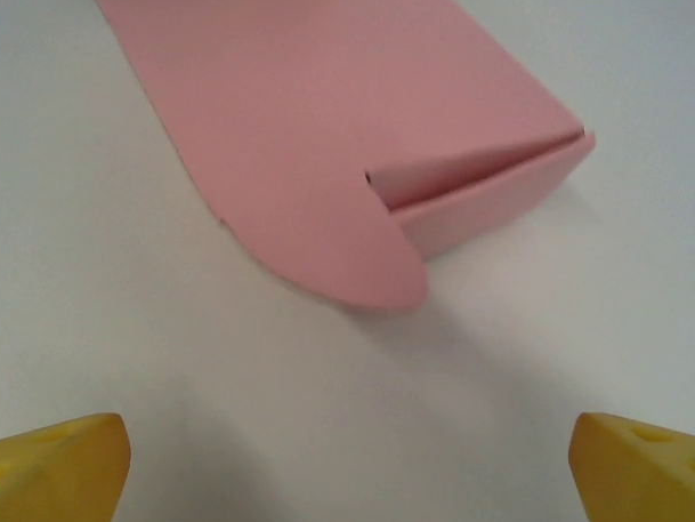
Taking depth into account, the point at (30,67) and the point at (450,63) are 16.9 cm apart.
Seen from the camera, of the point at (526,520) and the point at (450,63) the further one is the point at (450,63).
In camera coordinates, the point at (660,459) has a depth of 7.0 cm.
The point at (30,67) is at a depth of 18.0 cm.
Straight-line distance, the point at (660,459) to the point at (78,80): 22.3 cm.
